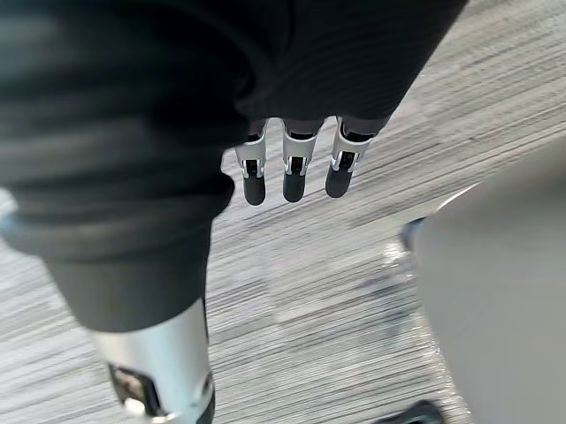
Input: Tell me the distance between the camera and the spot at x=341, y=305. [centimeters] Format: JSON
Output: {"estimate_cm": 55.0}
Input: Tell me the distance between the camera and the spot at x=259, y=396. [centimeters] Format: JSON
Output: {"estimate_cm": 55.6}
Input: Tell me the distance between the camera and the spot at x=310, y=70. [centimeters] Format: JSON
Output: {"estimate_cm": 6.6}
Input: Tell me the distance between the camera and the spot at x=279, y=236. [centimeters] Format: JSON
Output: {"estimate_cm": 60.6}
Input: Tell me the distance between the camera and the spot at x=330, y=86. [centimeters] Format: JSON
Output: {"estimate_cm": 7.3}
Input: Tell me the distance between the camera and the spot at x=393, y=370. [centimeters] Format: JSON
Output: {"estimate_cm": 50.8}
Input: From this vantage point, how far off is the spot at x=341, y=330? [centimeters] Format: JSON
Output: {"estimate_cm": 54.2}
